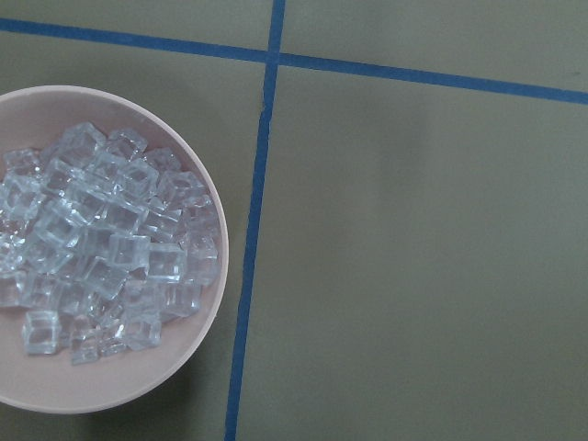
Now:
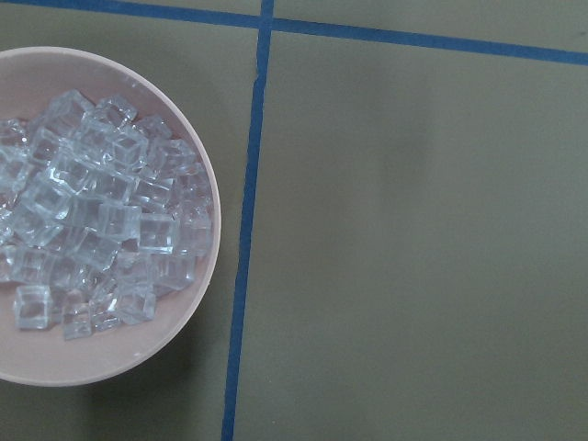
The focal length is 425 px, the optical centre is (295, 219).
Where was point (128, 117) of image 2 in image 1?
[139, 148]
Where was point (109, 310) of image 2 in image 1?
[116, 336]
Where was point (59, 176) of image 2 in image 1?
[71, 206]
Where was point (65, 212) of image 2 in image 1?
[76, 240]
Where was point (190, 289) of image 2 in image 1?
[196, 317]
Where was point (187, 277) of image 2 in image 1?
[193, 305]
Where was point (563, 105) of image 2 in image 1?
[558, 140]
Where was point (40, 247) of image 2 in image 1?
[50, 274]
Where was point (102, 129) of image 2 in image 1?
[114, 161]
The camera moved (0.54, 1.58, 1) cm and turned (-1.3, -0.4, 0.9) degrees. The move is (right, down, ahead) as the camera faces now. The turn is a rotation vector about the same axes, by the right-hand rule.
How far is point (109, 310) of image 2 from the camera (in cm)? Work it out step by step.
Same point in image 1: (116, 336)
Lens distortion: small
Corrected for the turn = (116, 336) rotated by (1.3, 0.4, -0.9) degrees = (122, 328)
Disparity in y = 328 − 310 = 18 px
Pixels from centre = 328 − 219 = 109 px
Depth = (focal length × move down − pixels from centre × move ahead) ÷ disparity = (425 × 1.58 − 109 × 1) ÷ 18 = (671.5 − 109) ÷ 18 = 562.5 ÷ 18 = 31.2 cm
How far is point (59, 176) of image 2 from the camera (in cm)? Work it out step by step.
Same point in image 1: (71, 206)
Lens distortion: small
Corrected for the turn = (71, 206) rotated by (1.3, 0.4, -0.9) degrees = (74, 200)
Disparity in y = 200 − 176 = 24 px
Pixels from centre = 200 − 219 = -19 px
Depth = (focal length × move down − pixels from centre × move ahead) ÷ disparity = (425 × 1.58 − (-19) × 1) ÷ 24 = (671.5 − (-19)) ÷ 24 = 690.5 ÷ 24 = 28.8 cm
